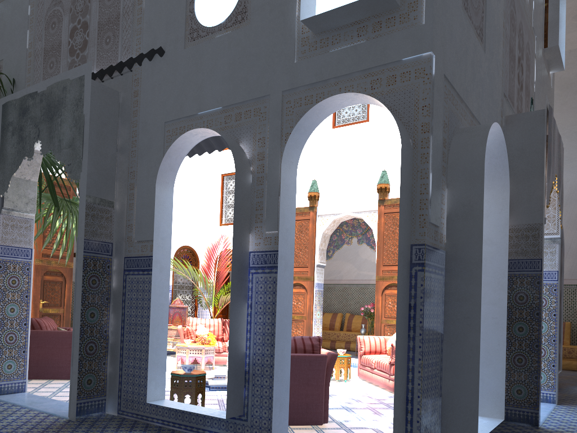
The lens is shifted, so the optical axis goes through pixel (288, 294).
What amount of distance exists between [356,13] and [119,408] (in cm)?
283

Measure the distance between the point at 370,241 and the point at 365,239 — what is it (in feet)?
0.31

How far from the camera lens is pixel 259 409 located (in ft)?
9.02

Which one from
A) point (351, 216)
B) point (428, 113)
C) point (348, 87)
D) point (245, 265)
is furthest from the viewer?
point (351, 216)

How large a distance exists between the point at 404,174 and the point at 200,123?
4.86 ft

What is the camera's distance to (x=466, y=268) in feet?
8.03

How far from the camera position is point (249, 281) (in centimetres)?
283

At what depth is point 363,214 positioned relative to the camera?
24.7 feet

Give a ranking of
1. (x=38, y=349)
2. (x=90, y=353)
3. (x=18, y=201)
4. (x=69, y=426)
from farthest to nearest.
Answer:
1. (x=38, y=349)
2. (x=18, y=201)
3. (x=90, y=353)
4. (x=69, y=426)

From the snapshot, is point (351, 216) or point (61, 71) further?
point (351, 216)

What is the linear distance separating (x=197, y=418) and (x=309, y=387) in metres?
0.94

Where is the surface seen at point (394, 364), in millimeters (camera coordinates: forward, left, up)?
(5316, -1138, -753)

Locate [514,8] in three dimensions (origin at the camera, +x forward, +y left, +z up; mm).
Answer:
(3936, -1800, 2278)

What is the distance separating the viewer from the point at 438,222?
2.39m

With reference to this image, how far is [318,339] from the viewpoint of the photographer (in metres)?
3.71

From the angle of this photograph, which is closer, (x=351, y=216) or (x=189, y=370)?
(x=189, y=370)

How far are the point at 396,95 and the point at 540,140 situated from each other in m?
1.83

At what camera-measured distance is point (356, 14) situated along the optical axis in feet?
8.05

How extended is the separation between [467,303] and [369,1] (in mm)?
1524

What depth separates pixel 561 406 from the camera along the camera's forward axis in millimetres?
4399

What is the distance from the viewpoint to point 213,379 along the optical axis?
19.4 ft

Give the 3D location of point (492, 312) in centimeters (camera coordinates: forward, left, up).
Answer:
(299, -123, -11)
